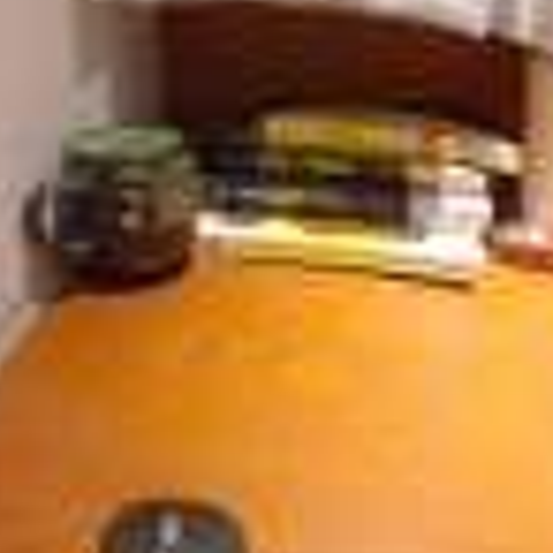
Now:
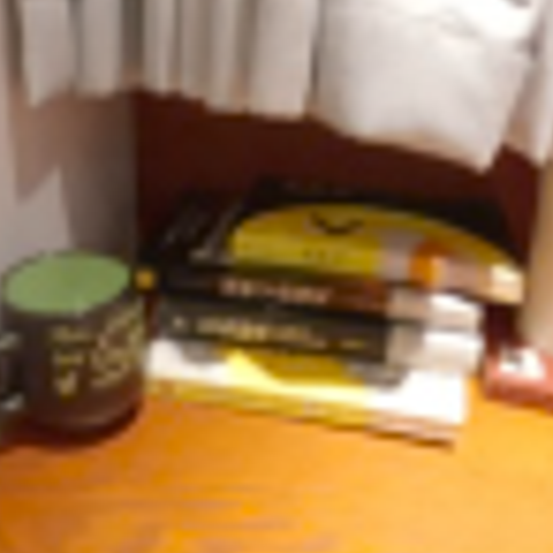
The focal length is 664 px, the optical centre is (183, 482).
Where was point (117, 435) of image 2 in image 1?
[170, 282]
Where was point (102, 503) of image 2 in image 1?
[165, 327]
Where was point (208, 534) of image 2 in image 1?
[268, 344]
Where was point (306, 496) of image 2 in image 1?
[352, 319]
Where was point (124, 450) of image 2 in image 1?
[179, 292]
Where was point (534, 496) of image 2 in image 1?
out of view
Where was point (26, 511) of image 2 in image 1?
[93, 336]
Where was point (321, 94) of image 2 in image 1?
out of view
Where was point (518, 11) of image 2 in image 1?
out of view
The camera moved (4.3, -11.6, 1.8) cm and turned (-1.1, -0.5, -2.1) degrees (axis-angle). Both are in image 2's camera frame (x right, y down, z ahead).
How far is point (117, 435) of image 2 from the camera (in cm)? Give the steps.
Same point in image 1: (170, 282)
Lens distortion: too large to triangulate
Depth by eye ≈ 42.4 cm
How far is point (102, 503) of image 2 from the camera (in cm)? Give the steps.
Same point in image 1: (165, 327)
Lens distortion: small
Without the rotation = (165, 327) rotated by (1.1, 0.5, 2.1) degrees = (177, 313)
Parallax in y = 313 - 503 = -190 px
Pixels from centre = 313 - 482 = -169 px
Depth = (focal length * move down - pixels from centre * move ahead) / parallax = (664 * (-11.6) - (-169) * 1.8) / (-190) = (-7702.4 - (-304.2)) / (-190) = -7398.2 / (-190) = 38.9 cm
